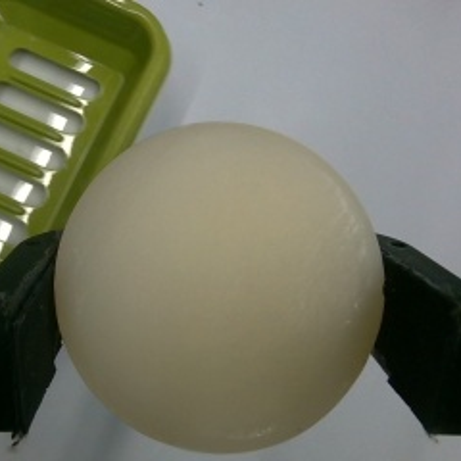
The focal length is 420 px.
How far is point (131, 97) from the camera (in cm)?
16.0
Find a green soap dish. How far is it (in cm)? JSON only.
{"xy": [12, 91], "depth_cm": 18.4}
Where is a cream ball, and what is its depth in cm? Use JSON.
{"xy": [219, 275], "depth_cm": 7.3}
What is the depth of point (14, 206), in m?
0.174
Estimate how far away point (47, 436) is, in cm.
16.7
